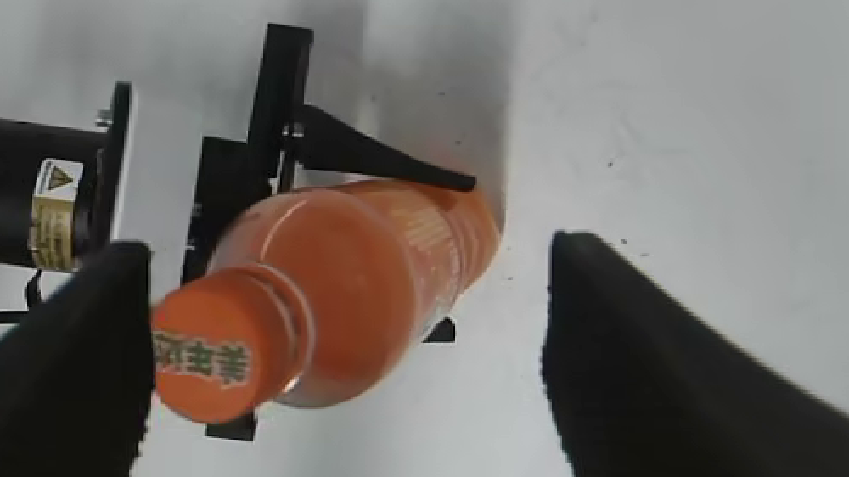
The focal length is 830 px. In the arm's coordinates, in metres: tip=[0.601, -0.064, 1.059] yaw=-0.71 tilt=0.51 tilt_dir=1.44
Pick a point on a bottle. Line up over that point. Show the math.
Bottle: pixel (372, 262)
Going straight down, the gripper lands at: (517, 177)
Offset right in the picture ~ -0.020 m
Offset up in the picture ~ -0.009 m
Picture right, in the arm's axes = (cos(yaw), sin(yaw)) = (cos(-0.71), sin(-0.71)) = (0.758, -0.652)
Picture up, in the arm's axes = (-sin(yaw), cos(yaw)) = (0.652, 0.758)
Move = offset right * picture right + offset up * picture up = -0.020 * (0.758, -0.652) + (-0.009) * (0.652, 0.758) = (-0.021, 0.006) m
Goal = tip + move = (0.601, -0.064) + (-0.021, 0.006) = (0.580, -0.058) m
Distance to move = sqrt((-0.021)**2 + 0.006**2) = 0.022 m
Lined up to begin with (within 0.02 m)? 0.022 >= 0.02, so no
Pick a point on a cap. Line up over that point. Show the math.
Cap: pixel (216, 352)
Going straight down, the gripper lands at: (517, 177)
Offset right in the picture ~ -0.038 m
Offset up in the picture ~ -0.020 m
Picture right, in the arm's axes = (cos(yaw), sin(yaw)) = (cos(-0.71), sin(-0.71)) = (0.758, -0.652)
Picture up, in the arm's axes = (-sin(yaw), cos(yaw)) = (0.652, 0.758)
Move = offset right * picture right + offset up * picture up = -0.038 * (0.758, -0.652) + (-0.020) * (0.652, 0.758) = (-0.042, 0.010) m
Goal = tip + move = (0.601, -0.064) + (-0.042, 0.010) = (0.559, -0.054) m
Distance to move = sqrt((-0.042)**2 + 0.010**2) = 0.043 m
Lined up to begin with (within 0.02 m)? 0.043 >= 0.02, so no
